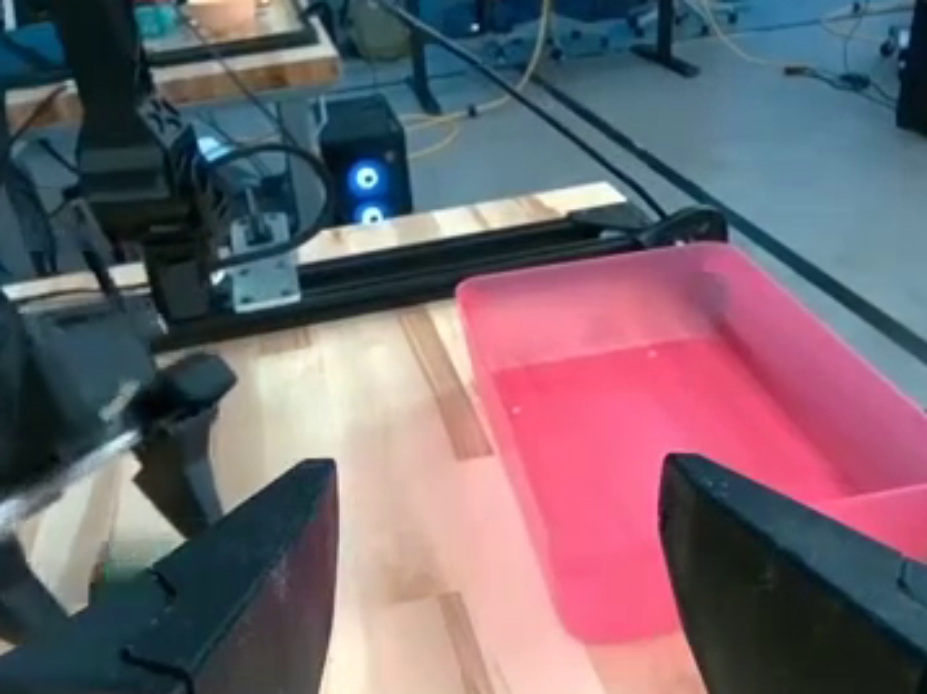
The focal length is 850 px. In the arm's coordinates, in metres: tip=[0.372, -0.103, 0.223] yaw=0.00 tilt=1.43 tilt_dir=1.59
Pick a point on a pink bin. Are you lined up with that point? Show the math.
Pink bin: at (700, 420)
Going straight down, the gripper lands: below the picture
Gap right in the picture ~ 0.123 m
Gap up in the picture ~ 0.365 m
Picture right, in the arm's axes = (cos(yaw), sin(yaw)) = (cos(0.00), sin(0.00)) = (1.000, 0.000)
Picture up, in the arm's axes = (-sin(yaw), cos(yaw)) = (0.000, 1.000)
Move = gap right * picture right + gap up * picture up = 0.123 * (1.000, 0.000) + 0.365 * (0.000, 1.000) = (0.123, 0.365) m
New position = tip + move = (0.372, -0.103) + (0.123, 0.365) = (0.495, 0.262) m
Length of the move = sqrt(0.123**2 + 0.365**2) = 0.385 m
Lined up (within 0.02 m)? 0.385 >= 0.02, so no
